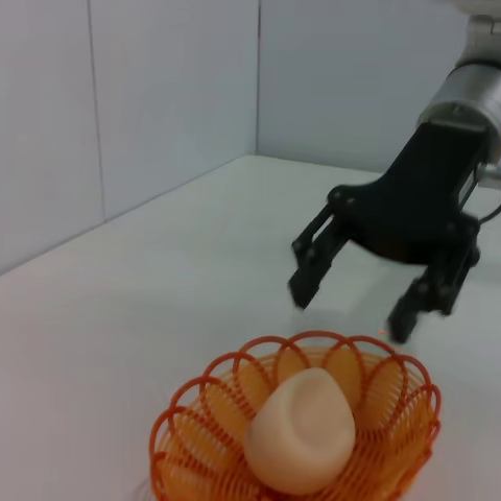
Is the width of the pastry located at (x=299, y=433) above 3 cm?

yes

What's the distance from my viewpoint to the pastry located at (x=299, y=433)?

The pastry located at (x=299, y=433) sits about 31.9 cm away.

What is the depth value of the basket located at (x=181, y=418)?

Around 33.6 cm.

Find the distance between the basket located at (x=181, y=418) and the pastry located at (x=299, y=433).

Somewhere around 6.4 cm.

